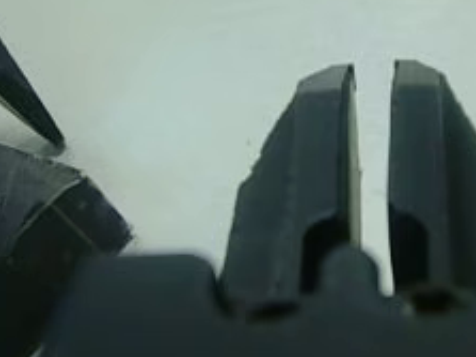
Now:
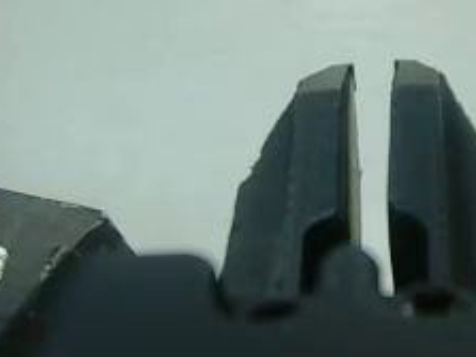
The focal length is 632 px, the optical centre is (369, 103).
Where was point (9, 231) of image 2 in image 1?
[3, 185]
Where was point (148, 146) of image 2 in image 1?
[145, 109]
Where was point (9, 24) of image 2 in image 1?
out of view
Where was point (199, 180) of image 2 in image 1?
[184, 143]
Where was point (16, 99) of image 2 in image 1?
[39, 60]
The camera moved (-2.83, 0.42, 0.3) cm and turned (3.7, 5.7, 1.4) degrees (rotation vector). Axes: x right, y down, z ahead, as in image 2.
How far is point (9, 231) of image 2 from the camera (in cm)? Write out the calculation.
Same point in image 1: (3, 185)
Lens distortion: small
Corrected for the turn = (3, 185) rotated by (-3.7, -5.7, -1.4) degrees = (-89, 244)
Shift in x = -89 - 9 = -98 px
Pixels from centre = -89 - 369 = -458 px
Depth = (focal length · move right - pixels from centre · move ahead) / shift = (632 · (-2.83) - (-458) · 0.3) / (-98) = (-1788.56 - (-137.4)) / (-98) = -1651.16 / (-98) = 16.8 cm
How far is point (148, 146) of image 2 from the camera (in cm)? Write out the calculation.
Same point in image 1: (145, 109)
Lens distortion: small
Corrected for the turn = (145, 109) rotated by (-3.7, -5.7, -1.4) degrees = (71, 158)
Shift in x = 71 - 148 = -77 px
Pixels from centre = 71 - 369 = -298 px
Depth = (focal length · move right - pixels from centre · move ahead) / shift = (632 · (-2.83) - (-298) · 0.3) / (-77) = (-1788.56 - (-89.4)) / (-77) = -1699.16 / (-77) = 22.1 cm
